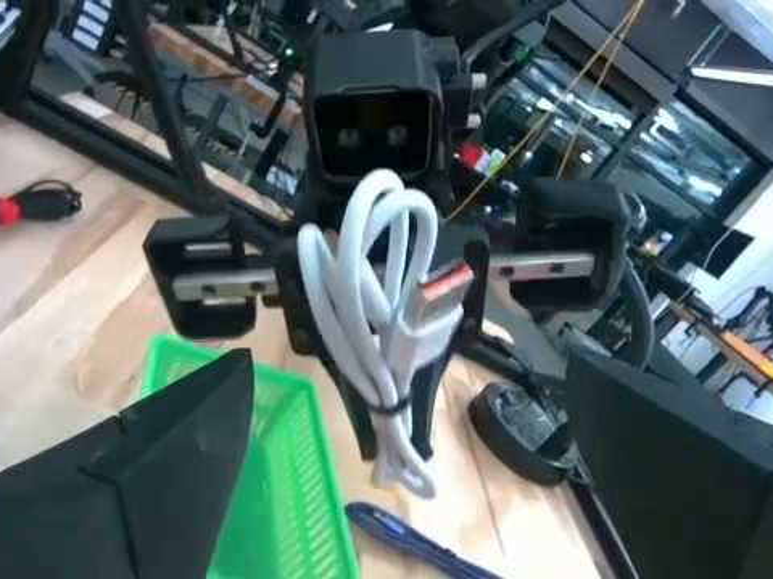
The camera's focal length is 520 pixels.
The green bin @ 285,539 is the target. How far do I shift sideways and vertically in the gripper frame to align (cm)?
In the end effector's frame, pointing the fingers straight at the green bin @ 285,539 calls for a shift of 6.0 cm to the left and 18.7 cm down.
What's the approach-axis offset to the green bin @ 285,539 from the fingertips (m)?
Along where the gripper points, the separation between its tips and the green bin @ 285,539 is 0.134 m.
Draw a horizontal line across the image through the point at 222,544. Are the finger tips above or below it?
In the image, the finger tips are above the point at 222,544.
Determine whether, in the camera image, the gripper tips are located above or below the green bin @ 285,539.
The gripper tips appear above the green bin @ 285,539 in the camera image.
